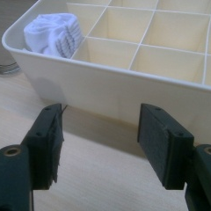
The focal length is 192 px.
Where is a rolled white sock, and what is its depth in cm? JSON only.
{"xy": [54, 32], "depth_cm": 19.2}
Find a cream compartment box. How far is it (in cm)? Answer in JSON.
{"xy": [160, 88], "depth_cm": 13.1}
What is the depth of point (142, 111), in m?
0.096
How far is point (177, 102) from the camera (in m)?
0.138
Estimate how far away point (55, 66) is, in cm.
16.1
